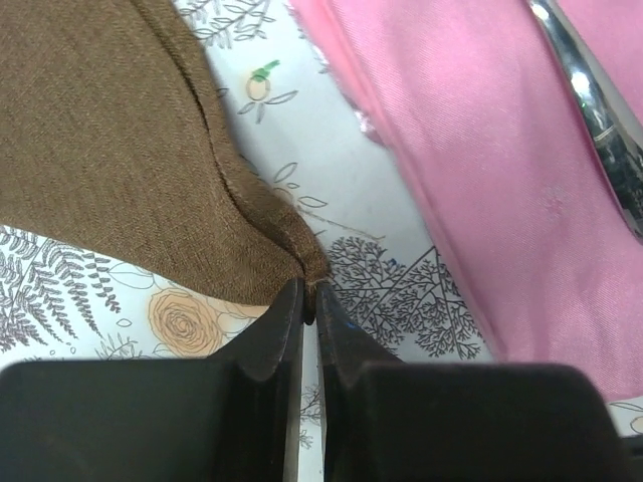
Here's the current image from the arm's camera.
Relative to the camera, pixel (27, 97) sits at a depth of 16 centimetres.
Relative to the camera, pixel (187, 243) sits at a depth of 16 centimetres.
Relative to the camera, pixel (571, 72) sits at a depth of 10 centimetres.
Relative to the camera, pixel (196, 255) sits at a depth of 17 centimetres.
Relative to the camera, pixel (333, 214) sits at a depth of 15 centimetres.
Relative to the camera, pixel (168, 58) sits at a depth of 14 centimetres.
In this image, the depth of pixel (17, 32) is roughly 15 centimetres.
